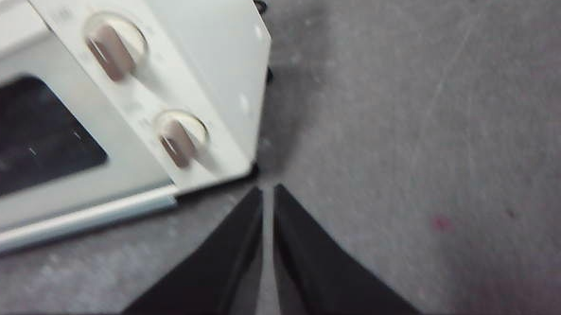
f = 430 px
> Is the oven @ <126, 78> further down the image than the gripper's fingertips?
no
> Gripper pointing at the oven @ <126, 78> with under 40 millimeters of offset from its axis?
no
